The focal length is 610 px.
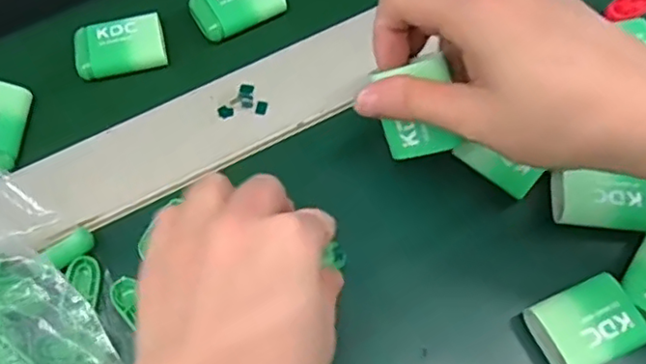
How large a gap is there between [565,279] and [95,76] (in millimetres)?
274

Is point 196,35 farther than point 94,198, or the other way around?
point 196,35

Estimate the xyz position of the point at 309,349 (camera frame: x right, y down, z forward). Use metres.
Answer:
(-0.005, 0.057, 0.209)

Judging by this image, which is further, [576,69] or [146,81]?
[146,81]

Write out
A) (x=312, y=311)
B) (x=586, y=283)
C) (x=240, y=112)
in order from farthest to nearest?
(x=240, y=112) > (x=586, y=283) > (x=312, y=311)

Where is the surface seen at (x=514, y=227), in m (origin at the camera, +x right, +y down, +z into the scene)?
(0.096, 0.023, 0.314)

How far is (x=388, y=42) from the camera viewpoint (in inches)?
10.45

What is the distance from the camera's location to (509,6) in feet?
0.736

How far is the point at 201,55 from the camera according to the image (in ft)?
1.183

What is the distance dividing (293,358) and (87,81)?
0.733ft

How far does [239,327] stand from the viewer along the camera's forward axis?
7.79 inches

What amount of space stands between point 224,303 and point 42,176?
15.0 centimetres

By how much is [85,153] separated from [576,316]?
248 mm

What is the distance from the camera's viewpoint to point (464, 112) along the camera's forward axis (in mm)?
247

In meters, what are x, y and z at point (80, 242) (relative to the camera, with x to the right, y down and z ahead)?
(-0.115, 0.029, 0.282)

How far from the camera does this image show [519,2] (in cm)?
22.4

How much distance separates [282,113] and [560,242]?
0.157m

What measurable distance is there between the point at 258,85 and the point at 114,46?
8.5 cm

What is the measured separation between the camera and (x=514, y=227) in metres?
0.314

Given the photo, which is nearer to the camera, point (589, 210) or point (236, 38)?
point (589, 210)

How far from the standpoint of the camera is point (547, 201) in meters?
0.308

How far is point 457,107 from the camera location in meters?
0.249

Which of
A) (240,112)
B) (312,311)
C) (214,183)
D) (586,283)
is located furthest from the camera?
(240,112)
